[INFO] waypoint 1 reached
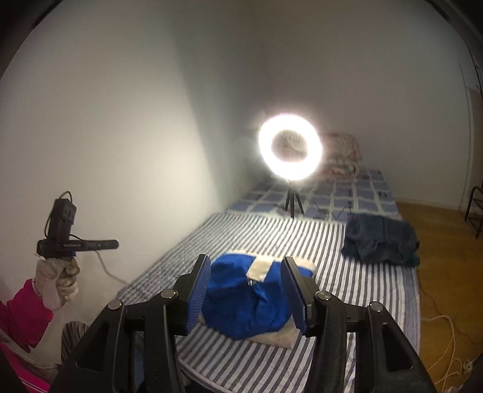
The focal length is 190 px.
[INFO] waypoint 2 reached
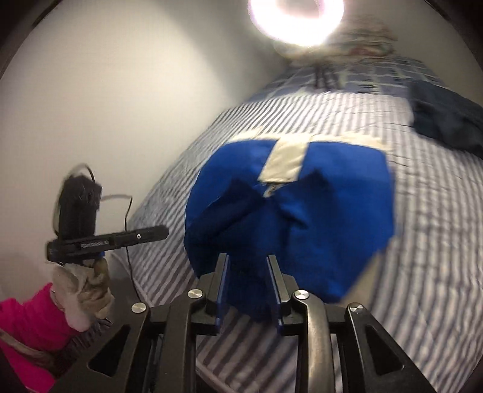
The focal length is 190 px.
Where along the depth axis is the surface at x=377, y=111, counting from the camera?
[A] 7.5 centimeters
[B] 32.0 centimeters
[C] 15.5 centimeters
B
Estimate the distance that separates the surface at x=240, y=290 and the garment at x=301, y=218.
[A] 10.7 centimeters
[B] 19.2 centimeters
A
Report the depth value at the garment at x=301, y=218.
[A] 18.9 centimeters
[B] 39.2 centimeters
A
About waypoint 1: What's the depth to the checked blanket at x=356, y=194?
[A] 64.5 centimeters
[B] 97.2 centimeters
B
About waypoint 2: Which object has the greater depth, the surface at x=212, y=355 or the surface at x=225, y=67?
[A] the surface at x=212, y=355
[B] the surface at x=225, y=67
B
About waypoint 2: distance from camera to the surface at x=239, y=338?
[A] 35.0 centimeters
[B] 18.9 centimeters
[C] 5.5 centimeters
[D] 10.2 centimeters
B
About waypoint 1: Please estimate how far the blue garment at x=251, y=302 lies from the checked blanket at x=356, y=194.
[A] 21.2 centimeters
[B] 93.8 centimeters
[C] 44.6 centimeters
B
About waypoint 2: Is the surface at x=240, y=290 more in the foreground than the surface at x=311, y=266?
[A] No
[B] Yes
A
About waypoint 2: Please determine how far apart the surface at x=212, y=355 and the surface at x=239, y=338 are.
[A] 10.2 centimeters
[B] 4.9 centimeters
B
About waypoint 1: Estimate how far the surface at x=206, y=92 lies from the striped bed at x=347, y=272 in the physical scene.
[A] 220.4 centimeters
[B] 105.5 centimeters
B
